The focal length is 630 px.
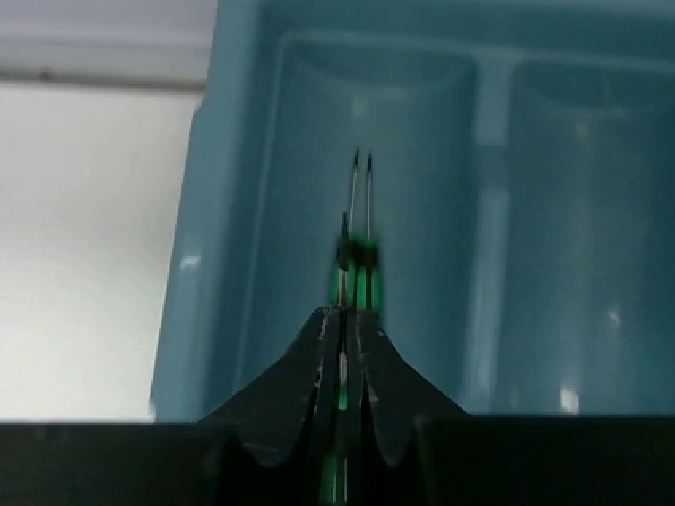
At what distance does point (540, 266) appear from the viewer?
346 millimetres

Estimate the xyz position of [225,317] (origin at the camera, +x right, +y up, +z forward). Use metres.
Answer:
(-0.050, -0.028, 0.281)

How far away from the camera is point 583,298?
1.131ft

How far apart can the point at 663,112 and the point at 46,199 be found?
0.36 metres

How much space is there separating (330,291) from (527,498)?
1.043 feet

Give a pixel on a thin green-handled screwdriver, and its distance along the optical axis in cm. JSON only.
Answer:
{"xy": [351, 272], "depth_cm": 34.7}

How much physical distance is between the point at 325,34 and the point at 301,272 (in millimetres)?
129

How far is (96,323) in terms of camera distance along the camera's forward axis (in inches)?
14.29

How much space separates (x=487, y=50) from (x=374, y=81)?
0.222ft

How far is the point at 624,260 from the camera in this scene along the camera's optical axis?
0.35m

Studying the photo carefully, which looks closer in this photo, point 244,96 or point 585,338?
point 244,96

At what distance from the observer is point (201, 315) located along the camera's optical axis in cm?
27.1

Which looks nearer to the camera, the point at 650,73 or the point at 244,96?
the point at 244,96

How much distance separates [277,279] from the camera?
338mm

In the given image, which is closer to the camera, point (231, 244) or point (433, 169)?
point (231, 244)

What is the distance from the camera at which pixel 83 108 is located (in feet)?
1.24

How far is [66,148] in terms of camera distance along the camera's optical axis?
1.233 feet

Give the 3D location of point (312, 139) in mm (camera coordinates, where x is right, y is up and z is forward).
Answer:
(-14, 65, 355)
